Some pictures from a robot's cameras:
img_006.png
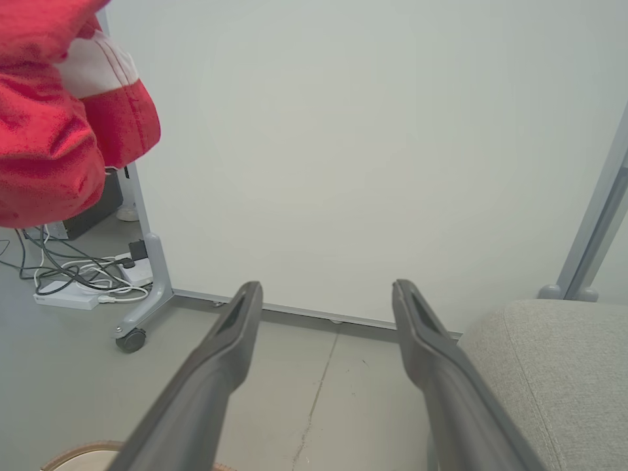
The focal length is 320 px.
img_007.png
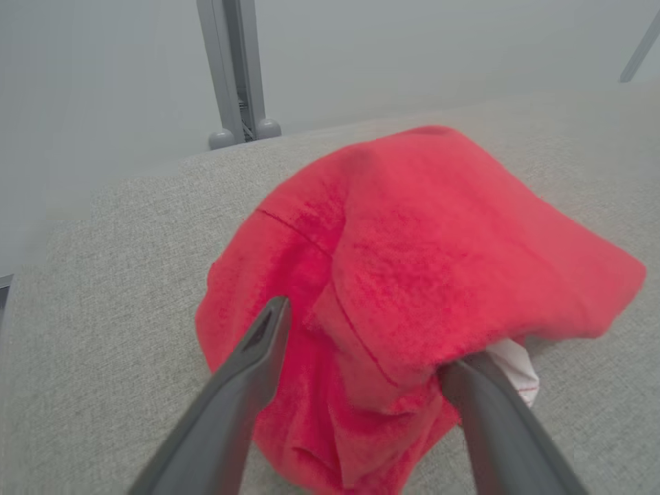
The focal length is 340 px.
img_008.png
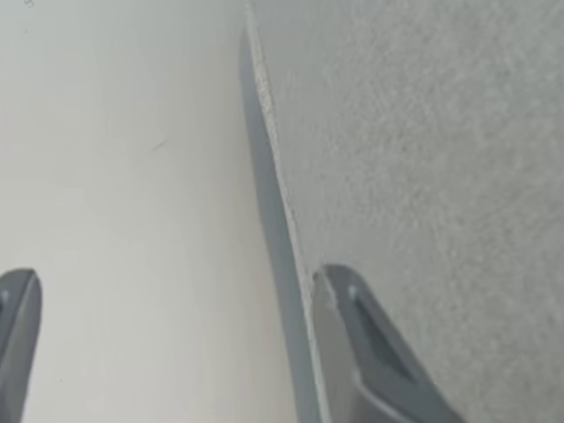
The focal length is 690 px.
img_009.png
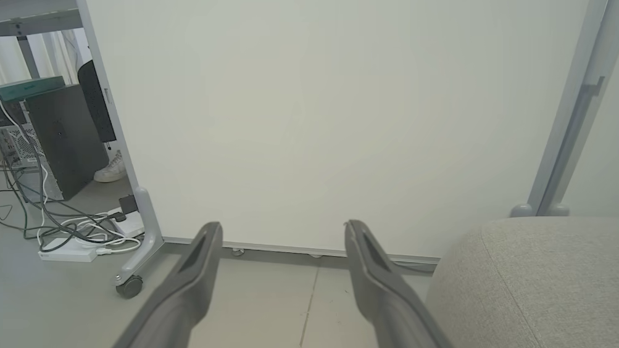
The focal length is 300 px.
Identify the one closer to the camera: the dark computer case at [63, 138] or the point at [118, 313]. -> The point at [118, 313]
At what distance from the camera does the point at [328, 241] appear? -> ~790mm
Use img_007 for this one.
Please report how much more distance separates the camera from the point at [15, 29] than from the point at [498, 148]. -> ~102mm
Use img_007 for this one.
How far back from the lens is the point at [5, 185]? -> ~463mm
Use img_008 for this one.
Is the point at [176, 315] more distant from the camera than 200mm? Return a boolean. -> True
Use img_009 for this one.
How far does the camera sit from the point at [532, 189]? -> ~673mm
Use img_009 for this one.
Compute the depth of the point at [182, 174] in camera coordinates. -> ~745mm
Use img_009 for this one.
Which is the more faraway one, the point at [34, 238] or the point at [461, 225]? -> The point at [34, 238]
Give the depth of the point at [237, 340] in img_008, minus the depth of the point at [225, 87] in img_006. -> -250mm
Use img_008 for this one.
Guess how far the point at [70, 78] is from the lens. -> ~442mm
